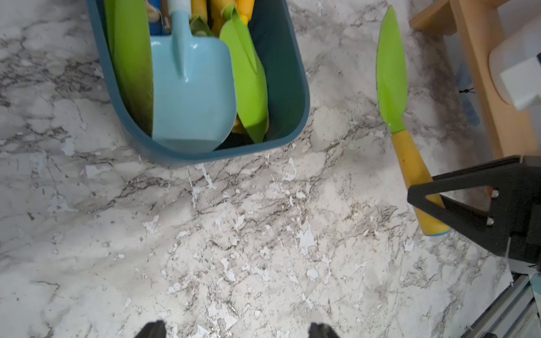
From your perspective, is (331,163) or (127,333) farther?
(331,163)

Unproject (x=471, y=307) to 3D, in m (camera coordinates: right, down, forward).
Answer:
(0.332, 0.219, 0.470)

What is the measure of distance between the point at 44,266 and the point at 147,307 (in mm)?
79

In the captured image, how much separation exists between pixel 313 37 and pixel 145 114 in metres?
0.281

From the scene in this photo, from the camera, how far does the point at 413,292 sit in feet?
1.277

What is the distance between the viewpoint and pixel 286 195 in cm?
29.6

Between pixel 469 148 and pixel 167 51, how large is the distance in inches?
23.89

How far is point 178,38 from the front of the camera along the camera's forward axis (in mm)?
194

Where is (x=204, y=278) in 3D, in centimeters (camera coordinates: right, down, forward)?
(-6.0, 9.3, 22.3)

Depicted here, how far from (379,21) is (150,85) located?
1.461 feet

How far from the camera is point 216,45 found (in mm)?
205

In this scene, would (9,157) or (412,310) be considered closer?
(9,157)

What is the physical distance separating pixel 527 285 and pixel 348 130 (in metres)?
0.554

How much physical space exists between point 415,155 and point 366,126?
0.149 metres

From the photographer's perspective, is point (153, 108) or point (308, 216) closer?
point (153, 108)

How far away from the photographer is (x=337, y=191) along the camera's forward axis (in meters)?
0.342

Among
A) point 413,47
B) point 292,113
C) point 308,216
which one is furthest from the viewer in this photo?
point 413,47

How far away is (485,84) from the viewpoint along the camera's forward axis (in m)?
0.467

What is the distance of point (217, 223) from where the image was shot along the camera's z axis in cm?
24.2

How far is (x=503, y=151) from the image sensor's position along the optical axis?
45.4cm

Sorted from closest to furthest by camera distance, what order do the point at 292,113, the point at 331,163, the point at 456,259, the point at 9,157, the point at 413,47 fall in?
the point at 9,157, the point at 292,113, the point at 331,163, the point at 456,259, the point at 413,47

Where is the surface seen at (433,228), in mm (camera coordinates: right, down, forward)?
(143, 51, 252)

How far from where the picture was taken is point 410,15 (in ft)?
1.806
